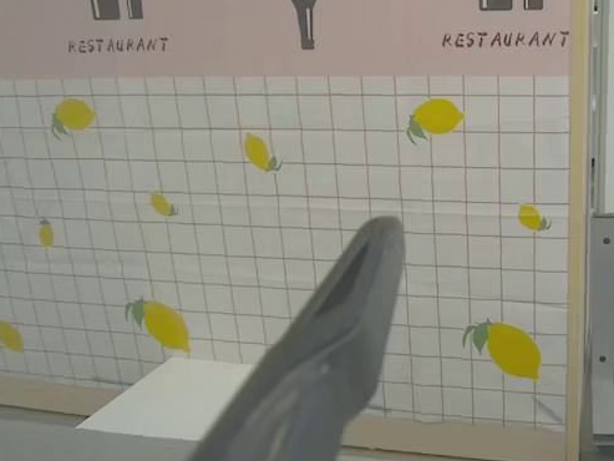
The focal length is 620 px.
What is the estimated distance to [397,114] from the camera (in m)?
0.881

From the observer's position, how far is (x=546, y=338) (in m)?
0.877

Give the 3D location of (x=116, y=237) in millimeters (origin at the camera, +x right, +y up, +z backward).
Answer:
(-300, -8, -1164)

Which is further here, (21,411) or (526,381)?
(21,411)

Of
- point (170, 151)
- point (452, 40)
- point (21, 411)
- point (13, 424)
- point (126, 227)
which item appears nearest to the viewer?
point (13, 424)

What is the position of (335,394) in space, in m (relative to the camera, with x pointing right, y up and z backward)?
(0.004, -0.021, -0.085)

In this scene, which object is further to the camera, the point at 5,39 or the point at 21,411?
the point at 21,411

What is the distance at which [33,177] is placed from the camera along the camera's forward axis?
1.202m

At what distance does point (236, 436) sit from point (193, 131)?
989 mm

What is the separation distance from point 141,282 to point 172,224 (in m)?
0.128

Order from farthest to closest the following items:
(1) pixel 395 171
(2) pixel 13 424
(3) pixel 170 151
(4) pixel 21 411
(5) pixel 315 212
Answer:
(4) pixel 21 411 > (3) pixel 170 151 > (5) pixel 315 212 > (1) pixel 395 171 > (2) pixel 13 424

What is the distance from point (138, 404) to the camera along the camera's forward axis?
3.517ft

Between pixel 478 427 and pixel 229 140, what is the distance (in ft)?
1.942

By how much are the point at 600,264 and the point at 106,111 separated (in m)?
0.822

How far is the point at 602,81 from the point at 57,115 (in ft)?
2.865

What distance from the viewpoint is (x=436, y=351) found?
3.163 ft

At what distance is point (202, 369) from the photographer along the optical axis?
1142mm

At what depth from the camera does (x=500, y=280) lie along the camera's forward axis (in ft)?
2.900

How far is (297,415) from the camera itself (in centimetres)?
7.9

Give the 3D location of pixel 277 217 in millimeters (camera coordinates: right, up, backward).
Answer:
(-41, 21, -1018)

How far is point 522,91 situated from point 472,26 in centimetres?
11.1

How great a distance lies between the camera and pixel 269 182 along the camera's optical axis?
3.296ft

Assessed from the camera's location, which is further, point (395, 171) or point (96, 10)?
point (96, 10)
